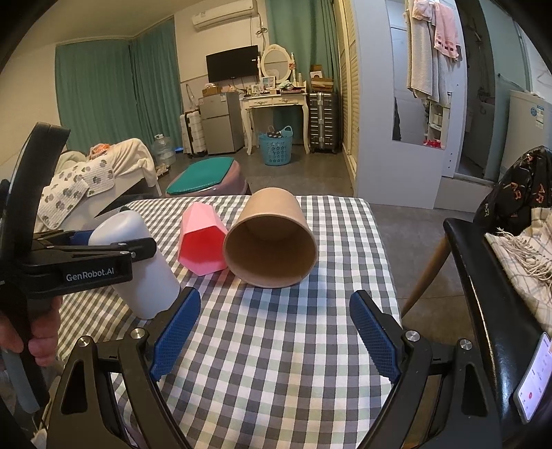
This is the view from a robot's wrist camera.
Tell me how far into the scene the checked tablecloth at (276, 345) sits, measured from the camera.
6.5 inches
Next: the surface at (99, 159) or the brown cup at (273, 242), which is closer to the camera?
the brown cup at (273, 242)
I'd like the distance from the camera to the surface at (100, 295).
8.4 inches
